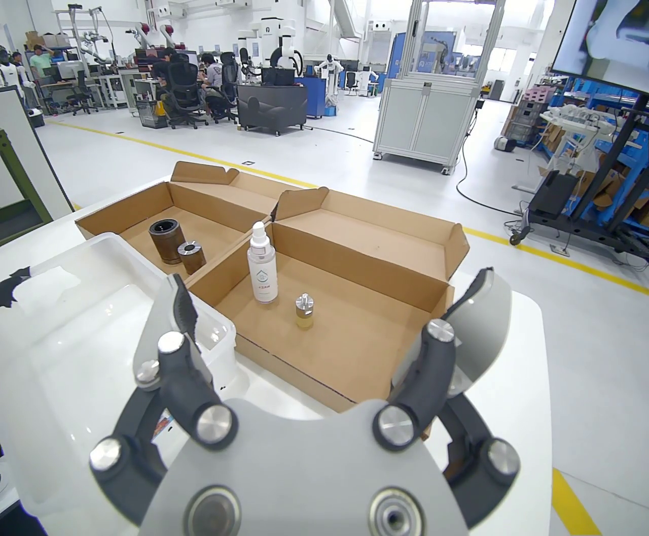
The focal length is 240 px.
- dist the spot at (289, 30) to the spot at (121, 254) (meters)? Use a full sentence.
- The distance from the spot at (289, 30) to the spot at (121, 254) is 3.76 m.
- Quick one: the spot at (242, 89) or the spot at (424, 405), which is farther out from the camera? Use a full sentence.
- Given the spot at (424, 405) and the spot at (242, 89), the farther one from the lens is the spot at (242, 89).
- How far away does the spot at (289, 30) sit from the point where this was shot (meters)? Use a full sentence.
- The spot at (289, 30) lies at roughly 2.89 m from the camera.
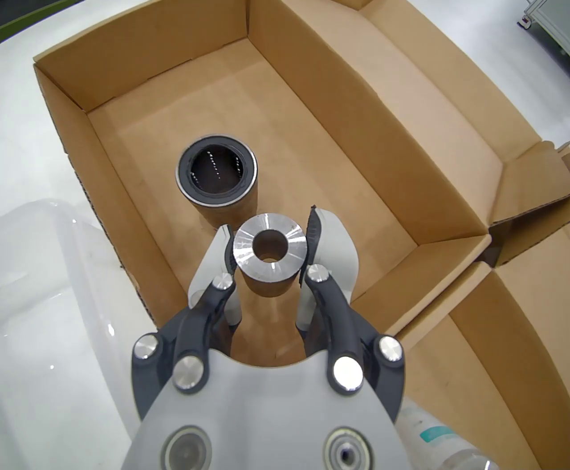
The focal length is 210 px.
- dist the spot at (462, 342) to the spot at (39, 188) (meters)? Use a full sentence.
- The distance from the spot at (462, 342) to the spot at (39, 188) is 0.43 m.
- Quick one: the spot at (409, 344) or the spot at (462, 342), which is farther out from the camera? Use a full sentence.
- Given the spot at (462, 342) and the spot at (409, 344), the farther one from the lens is the spot at (462, 342).
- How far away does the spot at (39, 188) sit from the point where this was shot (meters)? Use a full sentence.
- The spot at (39, 188) lies at roughly 0.20 m from the camera.
